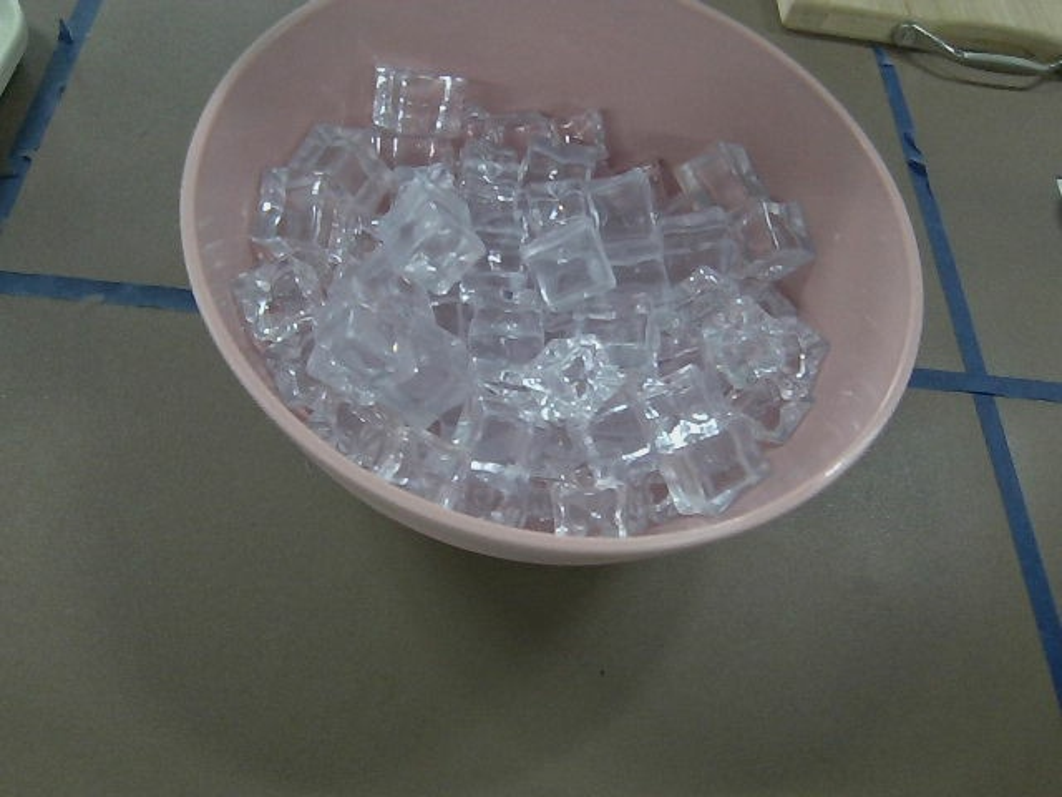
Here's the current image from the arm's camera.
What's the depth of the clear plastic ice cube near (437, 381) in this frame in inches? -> 8.6 inches.
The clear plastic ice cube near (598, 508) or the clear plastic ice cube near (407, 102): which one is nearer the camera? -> The clear plastic ice cube near (598, 508).
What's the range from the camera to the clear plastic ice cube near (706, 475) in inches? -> 8.8 inches.
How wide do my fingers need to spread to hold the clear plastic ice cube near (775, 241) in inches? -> 0.9 inches.
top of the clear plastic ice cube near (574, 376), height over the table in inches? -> 2.6 inches.
